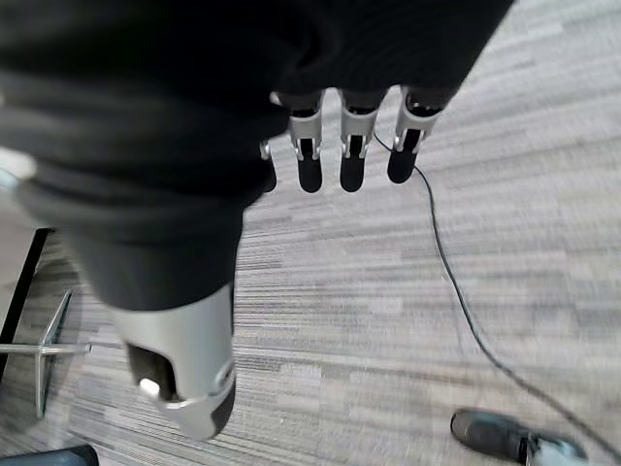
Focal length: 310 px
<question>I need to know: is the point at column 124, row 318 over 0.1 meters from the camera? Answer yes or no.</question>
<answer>No</answer>
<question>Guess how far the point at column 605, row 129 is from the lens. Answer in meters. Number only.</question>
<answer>0.591</answer>
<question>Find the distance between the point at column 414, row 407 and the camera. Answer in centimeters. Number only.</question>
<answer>58.1</answer>
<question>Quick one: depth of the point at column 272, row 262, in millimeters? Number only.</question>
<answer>837</answer>
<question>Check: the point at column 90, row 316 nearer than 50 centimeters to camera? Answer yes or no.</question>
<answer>No</answer>
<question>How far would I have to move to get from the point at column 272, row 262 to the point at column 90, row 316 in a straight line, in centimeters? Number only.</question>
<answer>81.0</answer>
